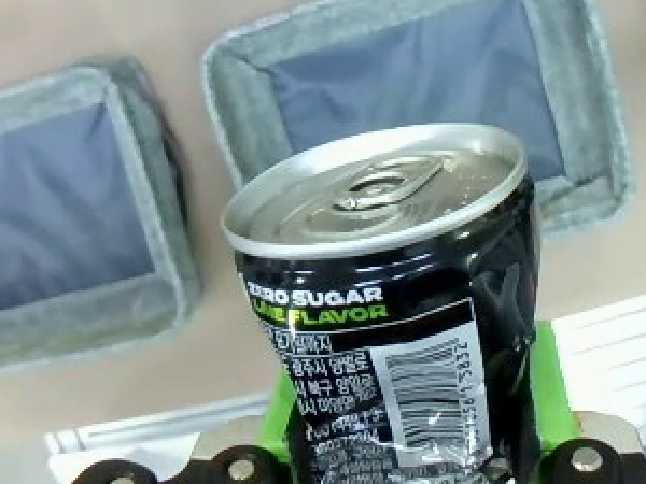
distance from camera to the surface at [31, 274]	690 millimeters
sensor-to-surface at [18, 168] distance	659 millimeters
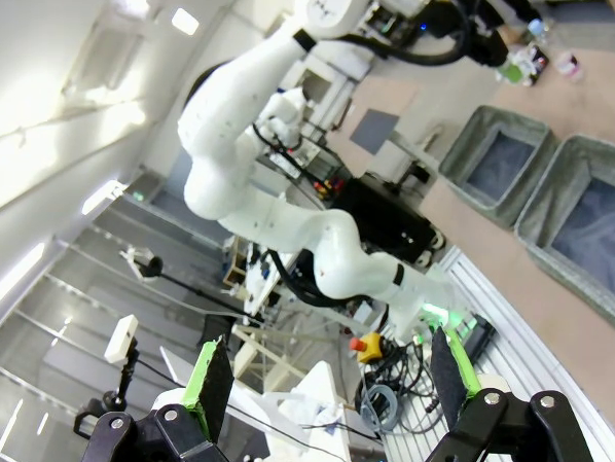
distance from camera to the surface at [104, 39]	2229 millimeters
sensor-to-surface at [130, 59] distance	2908 millimeters
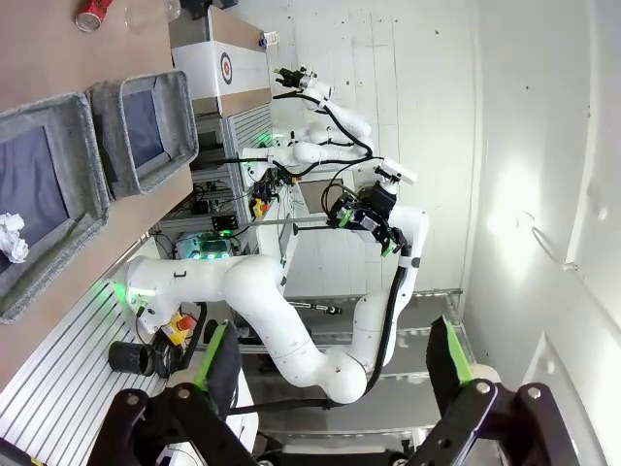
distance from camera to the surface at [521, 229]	2406 millimeters
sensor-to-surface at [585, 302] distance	1537 millimeters
